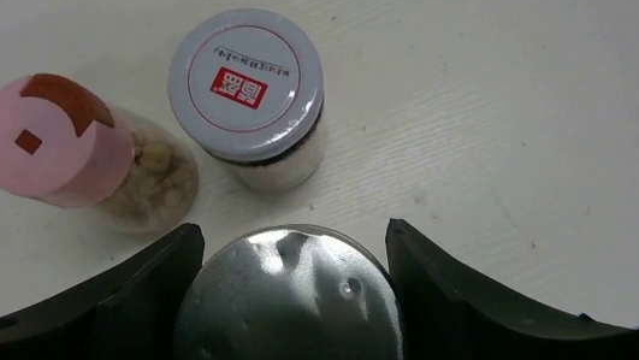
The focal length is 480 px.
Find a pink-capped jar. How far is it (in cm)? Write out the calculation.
Position in the image: (55, 146)
Edges: (70, 207), (105, 104)
Size in the image = √((105 − 70)² + (207 − 104)²) = 109 px
Actual size ≈ 4.2 cm
Depth = focal length × actual size / size in the image = 480 × 4.2 / 109 = 18.5 cm
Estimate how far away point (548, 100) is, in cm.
27.7
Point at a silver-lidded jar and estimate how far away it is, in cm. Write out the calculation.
Position in the image: (290, 353)
Edges: (173, 341), (403, 339)
Size in the image = √((403 − 173)² + (341 − 339)²) = 230 px
Actual size ≈ 4.8 cm
Depth = focal length × actual size / size in the image = 480 × 4.8 / 230 = 10.0 cm
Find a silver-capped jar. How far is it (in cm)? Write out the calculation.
Position in the image: (244, 76)
Edges: (171, 104), (323, 97)
Size in the image = √((323 − 171)² + (104 − 97)²) = 152 px
Actual size ≈ 5.9 cm
Depth = focal length × actual size / size in the image = 480 × 5.9 / 152 = 18.6 cm
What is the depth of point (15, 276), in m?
0.268
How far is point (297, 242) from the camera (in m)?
0.104
